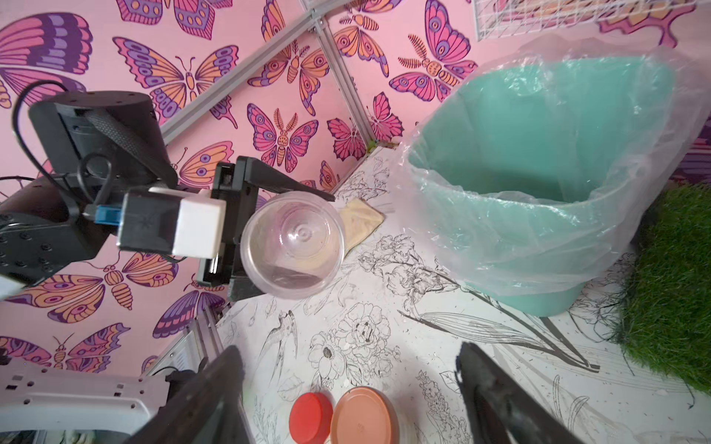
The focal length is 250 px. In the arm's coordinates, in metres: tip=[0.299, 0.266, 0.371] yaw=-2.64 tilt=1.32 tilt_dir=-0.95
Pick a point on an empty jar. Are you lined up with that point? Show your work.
Empty jar: at (295, 246)
Going straight down, the gripper lands: below the picture
Gap right in the picture ≈ -0.048 m
Gap up in the picture ≈ 0.080 m
Picture right, in the arm's axes = (cos(yaw), sin(yaw)) = (cos(-2.64), sin(-2.64)) = (-0.877, -0.481)
Picture up, in the arm's axes = (-sin(yaw), cos(yaw)) = (0.481, -0.877)
Move = gap right × picture right + gap up × picture up = -0.048 × (-0.877, -0.481) + 0.080 × (0.481, -0.877) = (0.081, -0.047) m
Goal = tip + move = (0.299, 0.266) + (0.081, -0.047) = (0.380, 0.219) m
Distance to move = √(0.081² + (-0.047)²) = 0.094 m
Lined up (within 0.02 m)? 0.094 ≥ 0.02, so no
